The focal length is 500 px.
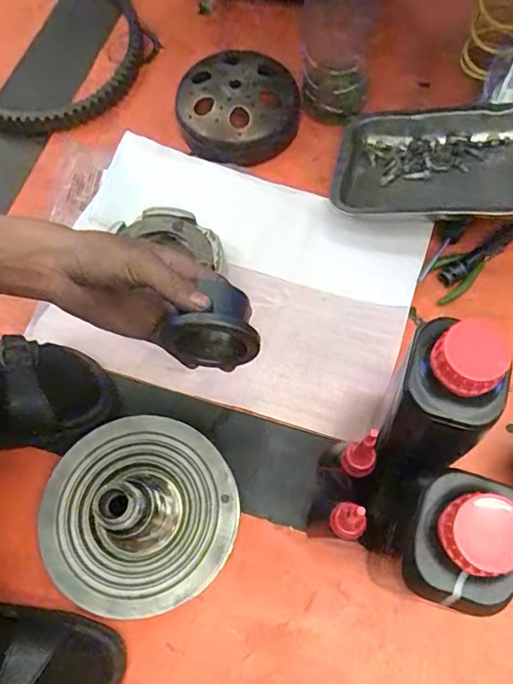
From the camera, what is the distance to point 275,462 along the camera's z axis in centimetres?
51.1

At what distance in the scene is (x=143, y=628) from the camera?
0.453m

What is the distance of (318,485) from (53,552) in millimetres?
257

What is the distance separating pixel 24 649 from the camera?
0.424 m

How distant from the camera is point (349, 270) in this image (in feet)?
1.950

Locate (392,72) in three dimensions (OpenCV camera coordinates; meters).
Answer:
(0.201, -0.386, 0.759)

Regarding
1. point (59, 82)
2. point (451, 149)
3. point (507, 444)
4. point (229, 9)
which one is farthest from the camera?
point (59, 82)

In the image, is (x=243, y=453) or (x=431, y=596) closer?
(x=431, y=596)

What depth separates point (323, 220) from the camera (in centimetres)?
61.3

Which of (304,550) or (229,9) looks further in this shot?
(229,9)

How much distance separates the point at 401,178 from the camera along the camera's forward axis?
0.639m

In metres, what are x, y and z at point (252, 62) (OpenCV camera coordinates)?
(-0.001, -0.362, 0.702)

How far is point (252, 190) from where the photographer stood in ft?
2.101

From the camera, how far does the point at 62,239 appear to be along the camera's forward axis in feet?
1.212

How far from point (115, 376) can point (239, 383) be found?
0.453ft

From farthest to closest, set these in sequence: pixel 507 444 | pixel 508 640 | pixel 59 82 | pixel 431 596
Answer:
pixel 59 82
pixel 507 444
pixel 508 640
pixel 431 596

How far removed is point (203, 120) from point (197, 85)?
4.9cm

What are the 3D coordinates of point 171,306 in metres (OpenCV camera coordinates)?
(-0.057, -0.022, 0.353)

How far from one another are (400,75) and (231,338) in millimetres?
592

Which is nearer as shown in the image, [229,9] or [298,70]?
[298,70]

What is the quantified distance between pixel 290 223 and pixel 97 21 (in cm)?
52.8

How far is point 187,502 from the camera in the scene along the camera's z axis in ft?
1.556

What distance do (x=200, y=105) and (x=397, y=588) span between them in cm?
61.5
